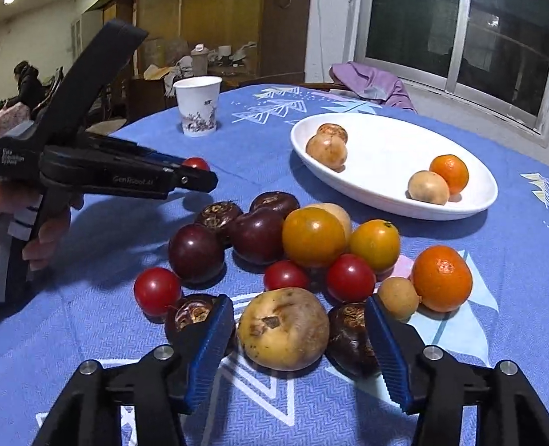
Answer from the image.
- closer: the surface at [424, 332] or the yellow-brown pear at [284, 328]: yellow-brown pear at [284, 328]
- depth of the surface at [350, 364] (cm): 12
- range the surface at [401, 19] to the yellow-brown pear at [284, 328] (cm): 162
